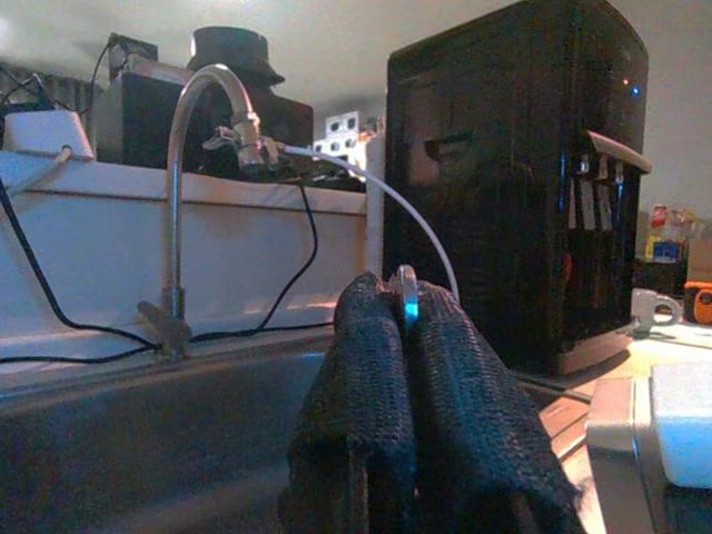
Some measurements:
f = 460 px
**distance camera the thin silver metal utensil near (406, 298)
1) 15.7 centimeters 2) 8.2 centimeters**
2

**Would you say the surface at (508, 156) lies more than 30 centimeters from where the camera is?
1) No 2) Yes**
2

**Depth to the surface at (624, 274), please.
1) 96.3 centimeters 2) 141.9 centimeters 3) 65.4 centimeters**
3

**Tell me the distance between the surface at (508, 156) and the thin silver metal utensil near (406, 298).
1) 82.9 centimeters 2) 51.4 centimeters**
2

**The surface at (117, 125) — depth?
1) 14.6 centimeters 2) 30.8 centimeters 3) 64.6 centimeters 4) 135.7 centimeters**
3

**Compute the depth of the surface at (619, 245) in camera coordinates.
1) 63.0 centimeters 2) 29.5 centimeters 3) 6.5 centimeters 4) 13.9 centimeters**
1

